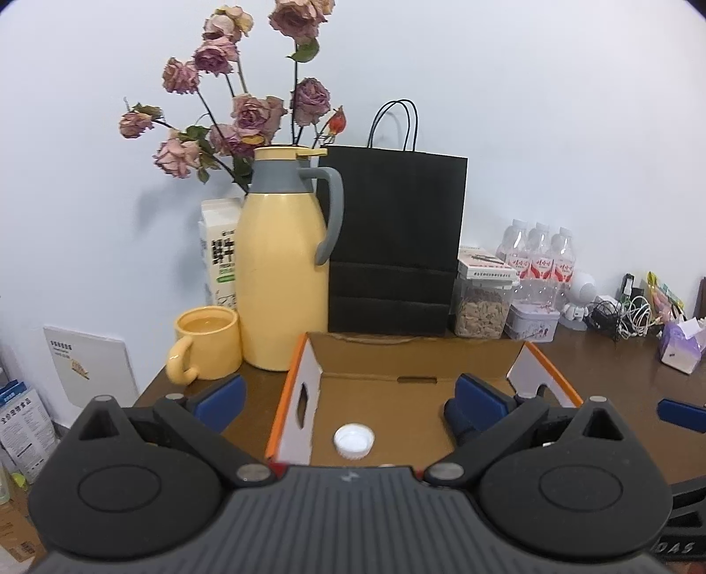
Is the yellow mug located at (207, 342) more remote from the camera than the black bag located at (395, 238)? Answer in JSON.
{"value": false}

Is the yellow jug located at (282, 273) more remote from the camera than the white cap located at (354, 441)? Answer in JSON.
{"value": true}

Is the cardboard box located at (410, 353) more remote from the camera than the point at (625, 285)? Answer in JSON.
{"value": false}

Is the point at (474, 459) more remote from the camera than the point at (417, 229)? Answer in JSON.
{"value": false}

Is the point at (196, 473) more remote from the camera than the point at (589, 137)? Answer in JSON.
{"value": false}

